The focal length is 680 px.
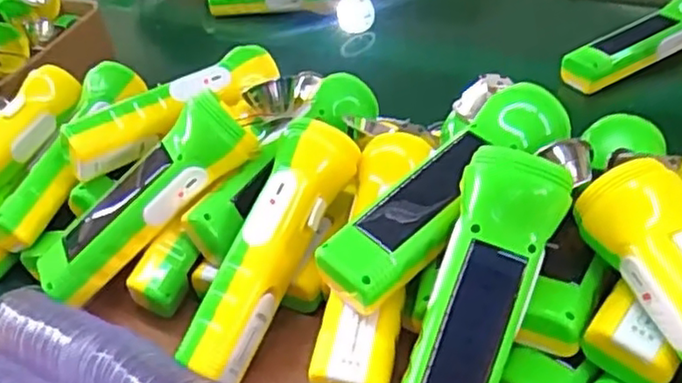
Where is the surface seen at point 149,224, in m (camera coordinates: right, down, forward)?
(-0.121, 0.021, 0.422)

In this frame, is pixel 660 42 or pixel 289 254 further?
pixel 660 42

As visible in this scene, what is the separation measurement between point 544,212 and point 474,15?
684 mm

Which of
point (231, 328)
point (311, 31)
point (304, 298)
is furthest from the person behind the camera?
point (311, 31)

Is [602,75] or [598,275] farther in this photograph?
[602,75]

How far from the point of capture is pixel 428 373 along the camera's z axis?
32.1cm

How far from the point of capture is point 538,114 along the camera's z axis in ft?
1.30

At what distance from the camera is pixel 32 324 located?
40.8 cm

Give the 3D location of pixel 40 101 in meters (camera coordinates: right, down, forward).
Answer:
(-0.241, -0.072, 0.535)

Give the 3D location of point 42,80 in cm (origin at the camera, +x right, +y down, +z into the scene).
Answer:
(-24.6, -9.2, 55.0)

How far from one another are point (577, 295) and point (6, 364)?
0.32m

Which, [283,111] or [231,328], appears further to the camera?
[283,111]

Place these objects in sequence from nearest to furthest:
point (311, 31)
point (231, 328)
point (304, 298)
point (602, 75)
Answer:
point (231, 328) → point (304, 298) → point (602, 75) → point (311, 31)

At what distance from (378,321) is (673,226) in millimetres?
148

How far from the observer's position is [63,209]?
479mm

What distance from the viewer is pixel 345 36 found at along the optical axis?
821mm

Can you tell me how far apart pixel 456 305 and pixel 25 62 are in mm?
519

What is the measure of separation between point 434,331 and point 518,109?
151 millimetres

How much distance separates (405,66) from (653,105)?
16.33 inches

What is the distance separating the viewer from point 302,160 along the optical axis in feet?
1.32

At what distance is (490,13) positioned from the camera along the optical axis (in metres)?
0.94

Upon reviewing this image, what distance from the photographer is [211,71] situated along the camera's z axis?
1.600 feet

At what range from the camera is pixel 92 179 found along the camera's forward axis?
0.46 m
